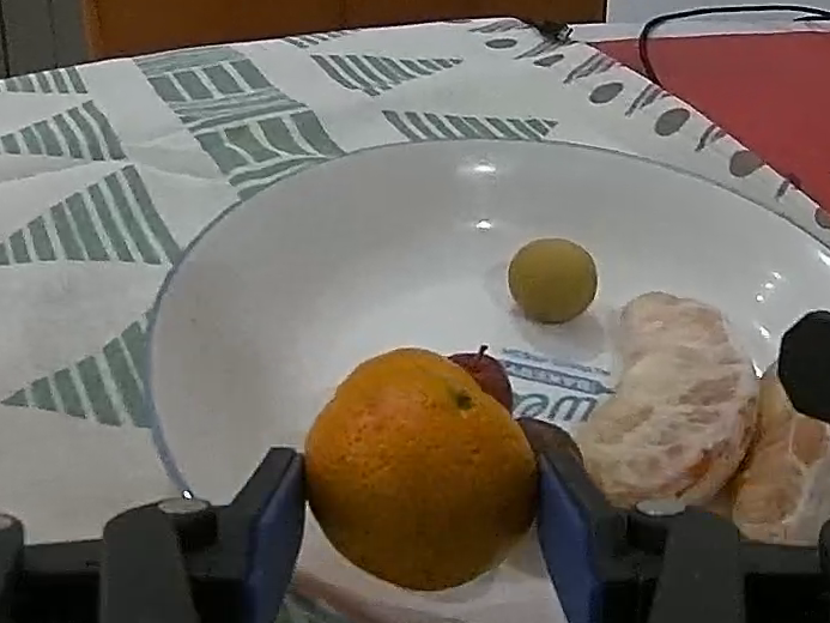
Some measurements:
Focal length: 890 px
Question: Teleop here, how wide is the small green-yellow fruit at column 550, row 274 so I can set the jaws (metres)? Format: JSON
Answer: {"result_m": 0.027}

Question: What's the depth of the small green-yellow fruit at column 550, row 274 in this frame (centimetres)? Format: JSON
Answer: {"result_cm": 26.8}

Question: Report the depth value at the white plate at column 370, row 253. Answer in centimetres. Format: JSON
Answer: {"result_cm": 27.6}

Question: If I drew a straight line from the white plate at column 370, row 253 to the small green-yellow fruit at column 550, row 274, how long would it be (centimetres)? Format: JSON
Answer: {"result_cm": 5.6}

